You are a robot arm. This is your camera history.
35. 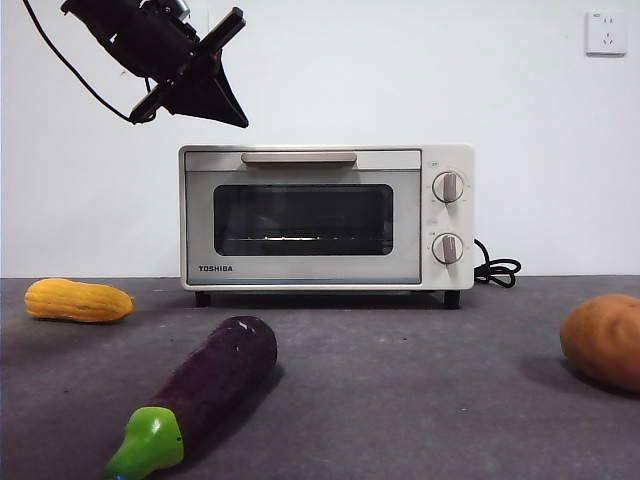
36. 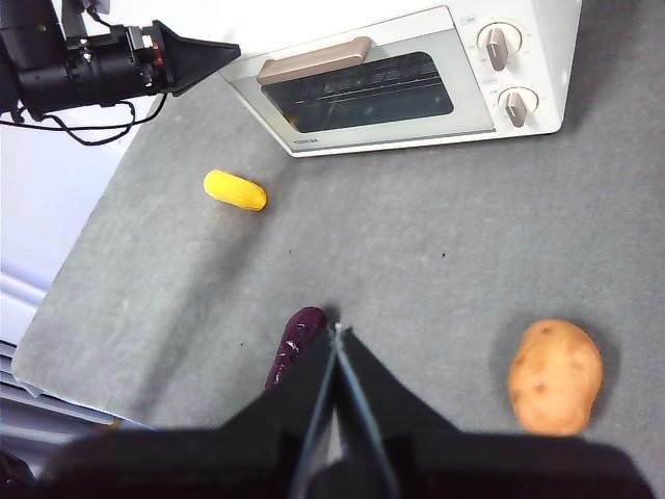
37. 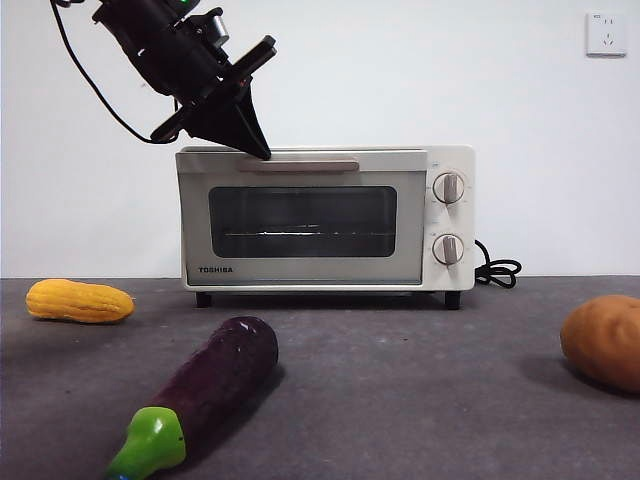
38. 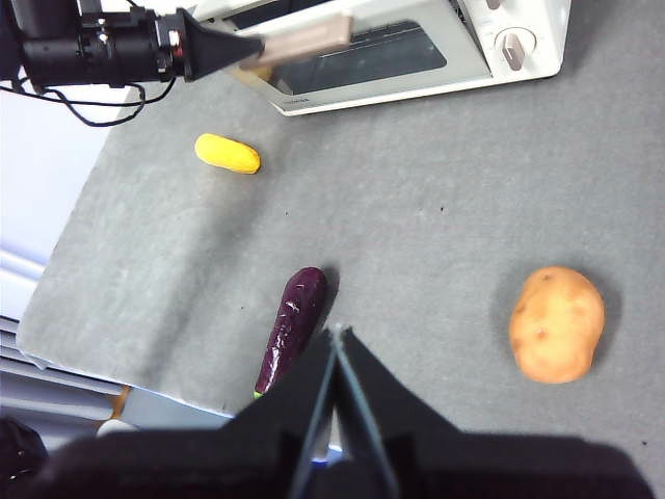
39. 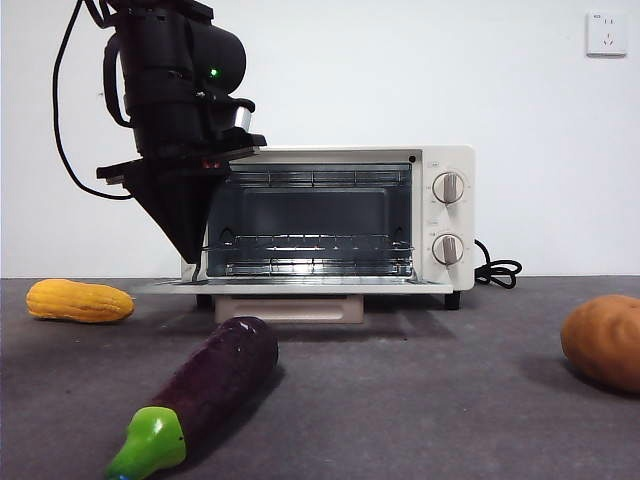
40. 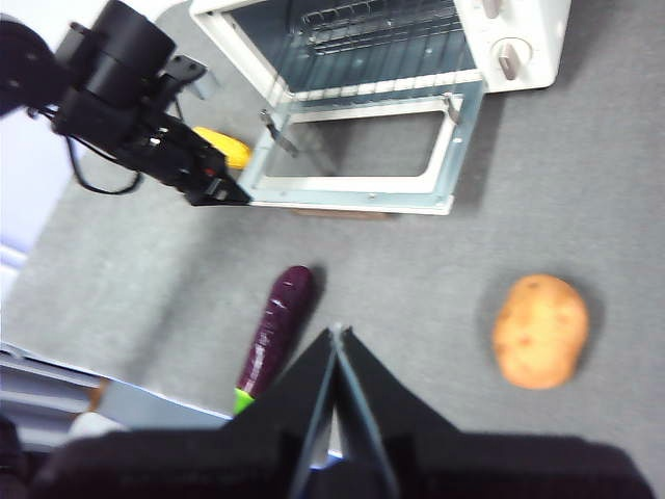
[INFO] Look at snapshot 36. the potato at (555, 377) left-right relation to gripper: right
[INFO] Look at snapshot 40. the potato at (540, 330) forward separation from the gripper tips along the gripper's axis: 0.19m
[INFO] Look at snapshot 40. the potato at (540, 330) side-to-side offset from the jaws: right: 0.15m
